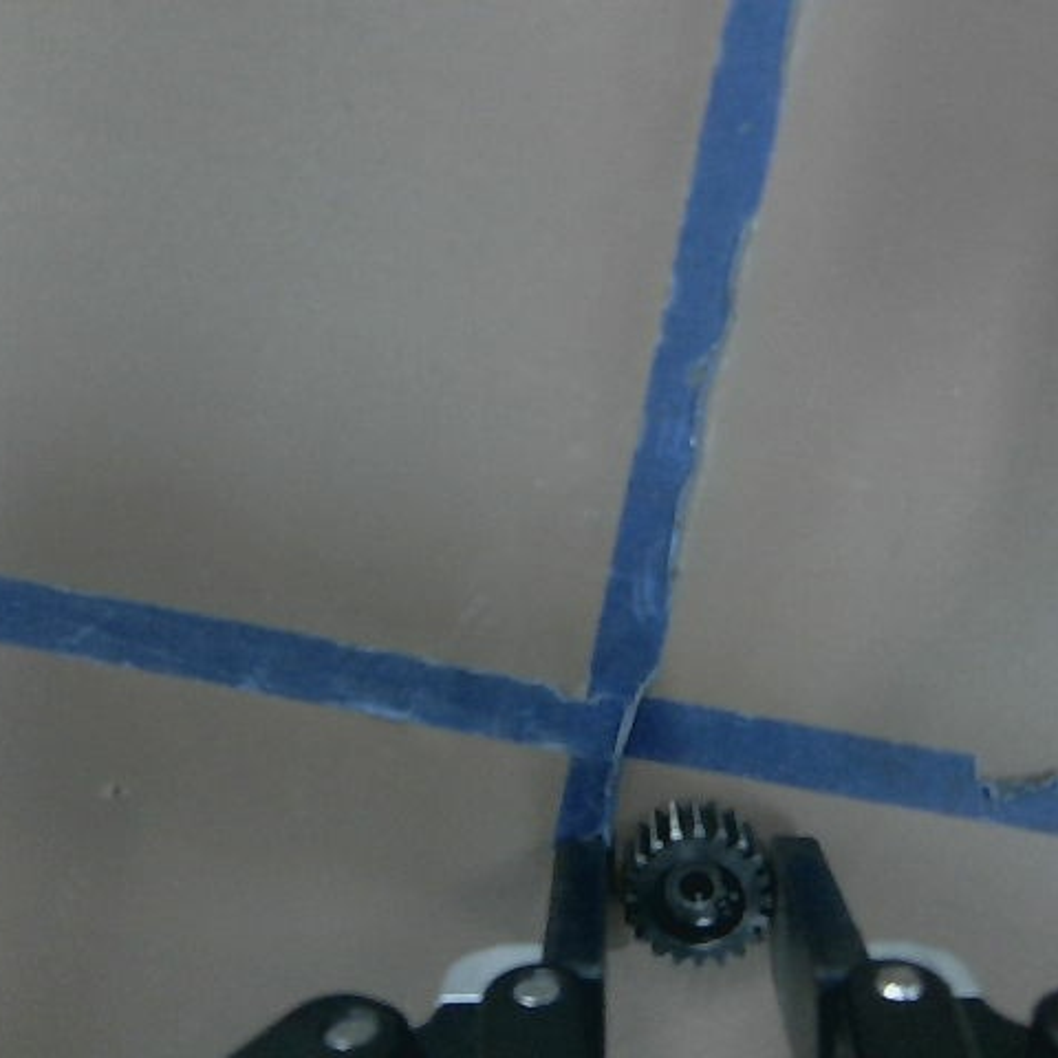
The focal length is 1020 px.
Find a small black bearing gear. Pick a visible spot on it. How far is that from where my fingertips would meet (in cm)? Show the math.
Where the fingertips would meet: pixel (686, 899), depth ≈ 16.0 cm
Small black bearing gear: pixel (697, 887), depth ≈ 14.7 cm
Forward = object depth - fingertip depth = 14.7 - 16.0 = -1.3 cm
Right of the fingertips ≈ 0.1 cm
Down from the fingertips ≈ -0.6 cm
Total distance = sqrt(forward^2 + right^2 + down^2) = sqrt((-1.3)^2 + 0.1^2 + (-0.6)^2) = 1.4 cm
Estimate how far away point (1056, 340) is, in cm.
14.2
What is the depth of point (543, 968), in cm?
11.2
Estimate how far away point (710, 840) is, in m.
0.147
